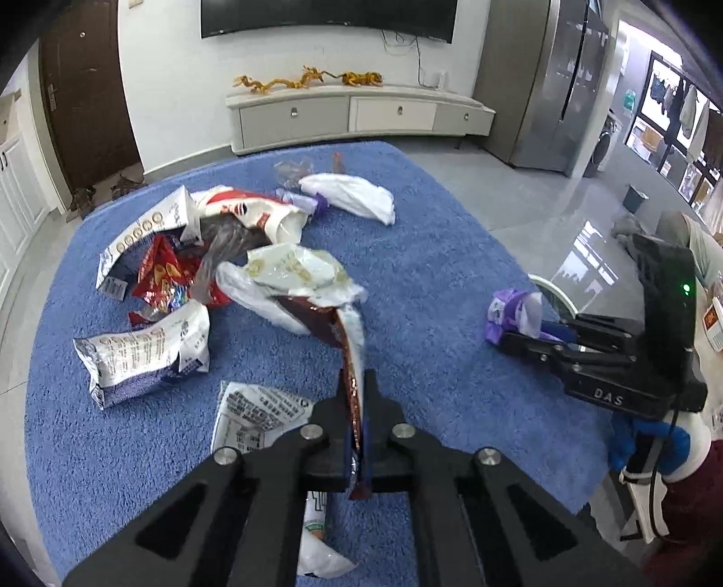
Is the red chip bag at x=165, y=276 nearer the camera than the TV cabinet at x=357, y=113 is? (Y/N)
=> Y
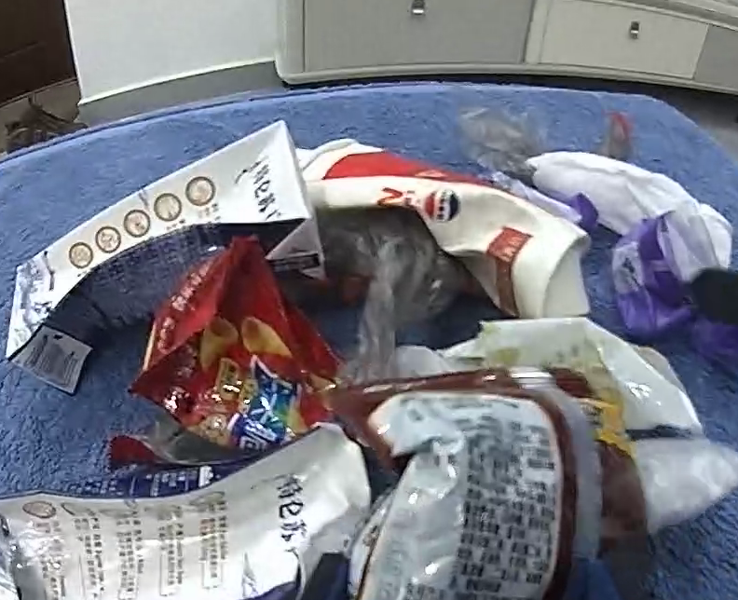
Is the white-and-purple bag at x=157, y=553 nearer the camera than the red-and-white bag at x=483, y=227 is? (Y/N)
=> Y
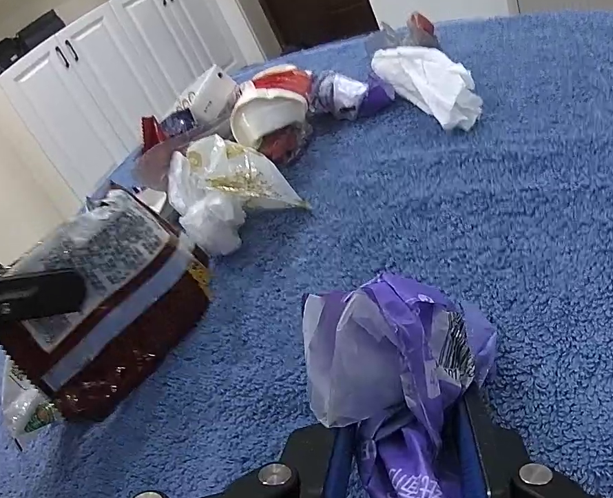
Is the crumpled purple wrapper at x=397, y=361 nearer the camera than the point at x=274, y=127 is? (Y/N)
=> Y
